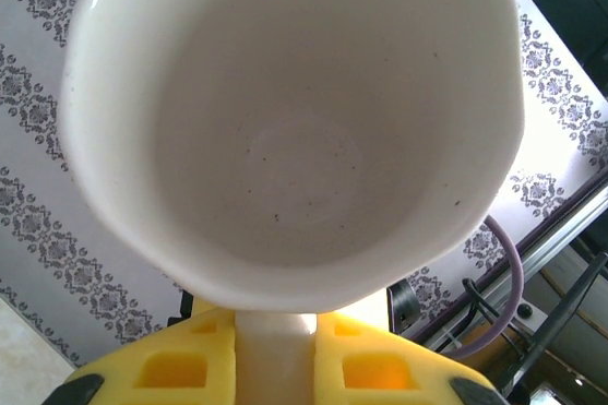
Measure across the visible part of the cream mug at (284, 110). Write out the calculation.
Actual size ≈ 7.7 cm
Edge pixels: (59, 110), (522, 110)
Size in pixels = 522 - 59 = 463 px
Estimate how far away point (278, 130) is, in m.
0.130
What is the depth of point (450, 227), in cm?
7.0
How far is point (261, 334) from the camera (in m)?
0.075
